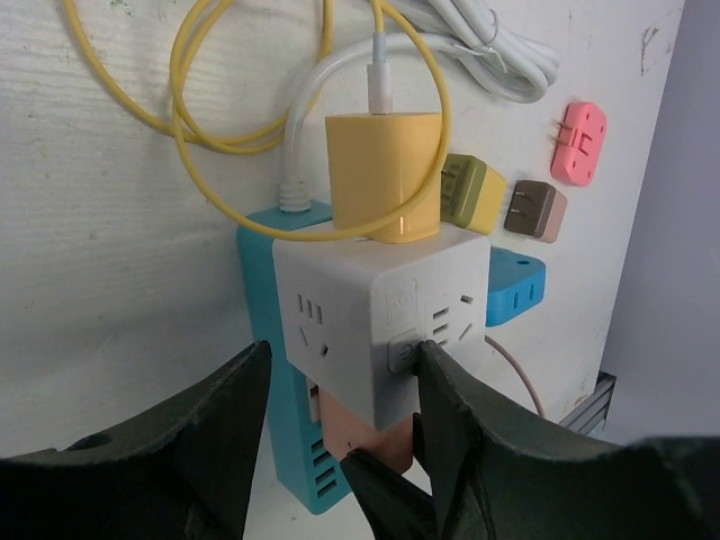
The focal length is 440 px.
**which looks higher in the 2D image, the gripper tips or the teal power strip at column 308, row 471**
the gripper tips

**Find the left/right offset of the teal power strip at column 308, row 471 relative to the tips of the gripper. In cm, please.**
1.9 cm left

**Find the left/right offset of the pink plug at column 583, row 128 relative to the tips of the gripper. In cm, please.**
18.6 cm right

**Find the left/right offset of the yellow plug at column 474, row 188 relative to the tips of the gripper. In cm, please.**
7.0 cm right

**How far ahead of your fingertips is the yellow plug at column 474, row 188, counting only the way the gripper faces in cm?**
12.2 cm

